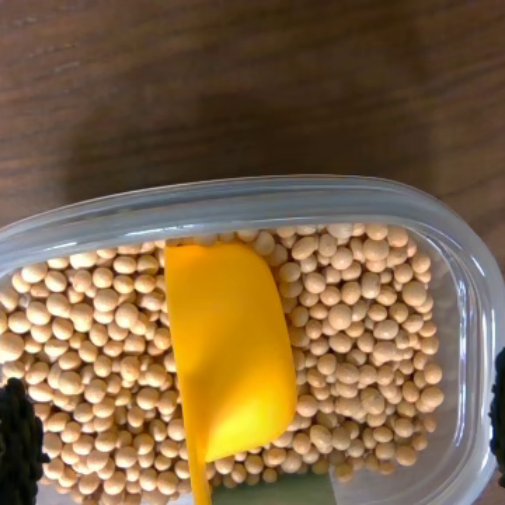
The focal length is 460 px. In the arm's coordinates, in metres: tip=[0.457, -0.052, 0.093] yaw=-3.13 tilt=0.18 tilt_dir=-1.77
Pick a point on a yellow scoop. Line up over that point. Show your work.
Yellow scoop: pixel (227, 320)
Where the gripper would land: (245, 346)
Offset right in the image: about -0.005 m
Offset up in the image: about 0.007 m
Image right, in the arm's axes = (cos(yaw), sin(yaw)) = (cos(-3.13), sin(-3.13)) = (-1.000, -0.012)
Image up, in the arm's axes = (-sin(yaw), cos(yaw)) = (0.012, -1.000)
Move = offset right * image right + offset up * image up = -0.005 * (-1.000, -0.012) + 0.007 * (0.012, -1.000) = (0.005, -0.007) m
Target = tip + move = (0.457, -0.052) + (0.005, -0.007) = (0.462, -0.059) m
Length of the move = sqrt(0.005^2 + (-0.007)^2) = 0.009 m
Already lined up (within 0.02 m)? 0.009 < 0.02, so yes
